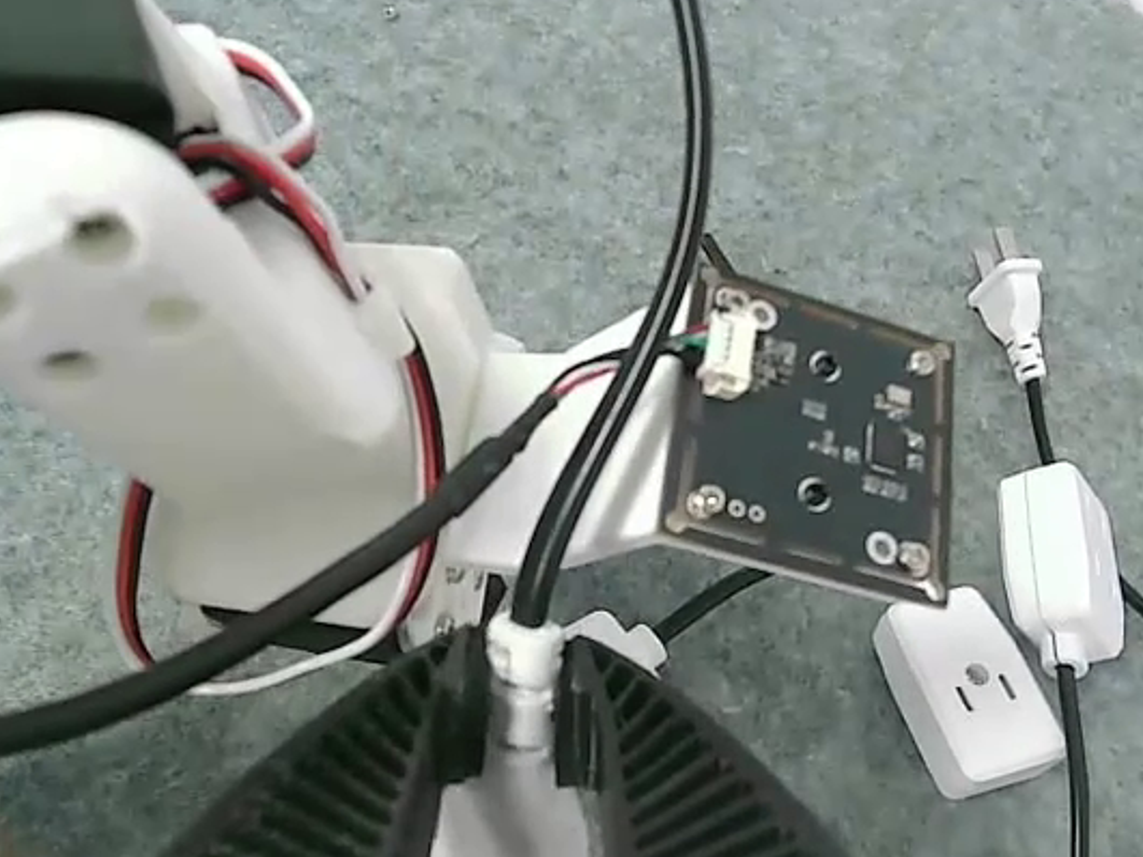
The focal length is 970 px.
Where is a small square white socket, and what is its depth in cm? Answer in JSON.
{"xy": [967, 720], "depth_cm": 24.2}
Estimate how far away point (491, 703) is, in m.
0.125
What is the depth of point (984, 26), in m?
0.396
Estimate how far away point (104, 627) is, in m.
0.258
